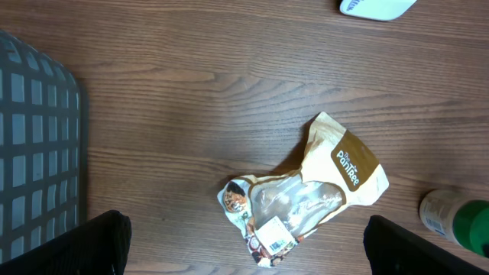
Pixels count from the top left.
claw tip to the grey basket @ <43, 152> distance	24.5 cm
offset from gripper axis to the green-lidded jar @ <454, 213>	right: 27.4 cm and down: 15.8 cm
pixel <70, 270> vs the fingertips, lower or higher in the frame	lower
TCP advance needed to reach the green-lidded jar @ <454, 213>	17.6 cm
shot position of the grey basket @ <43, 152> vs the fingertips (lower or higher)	higher
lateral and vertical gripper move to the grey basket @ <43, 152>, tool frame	left: 19.7 cm and down: 4.5 cm
